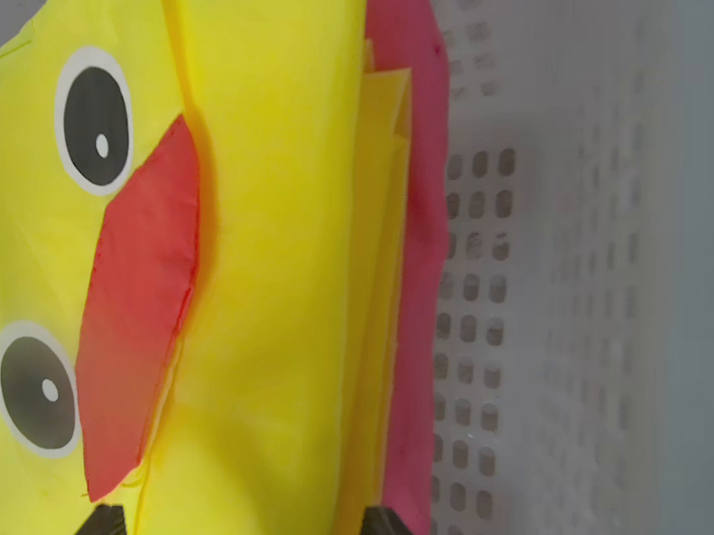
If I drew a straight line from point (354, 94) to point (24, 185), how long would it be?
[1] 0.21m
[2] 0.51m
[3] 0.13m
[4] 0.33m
3
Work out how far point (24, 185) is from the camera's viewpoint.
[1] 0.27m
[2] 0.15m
2
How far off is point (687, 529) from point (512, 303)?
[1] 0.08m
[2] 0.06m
1
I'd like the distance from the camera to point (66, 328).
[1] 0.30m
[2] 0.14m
2
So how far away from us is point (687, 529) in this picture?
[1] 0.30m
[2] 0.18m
2
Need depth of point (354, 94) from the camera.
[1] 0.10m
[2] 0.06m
1
